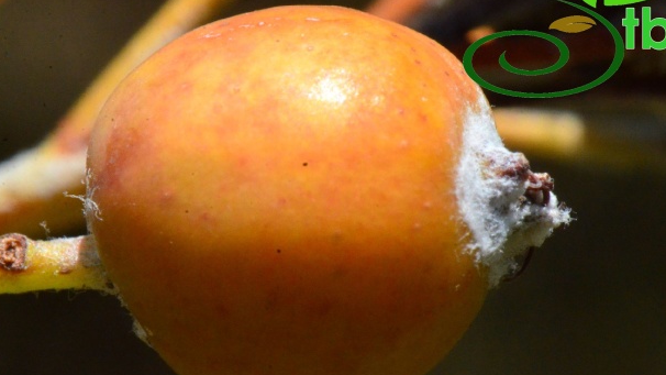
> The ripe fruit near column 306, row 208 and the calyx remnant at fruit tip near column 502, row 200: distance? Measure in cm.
0.6 cm
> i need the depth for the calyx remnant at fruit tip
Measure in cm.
3.7 cm
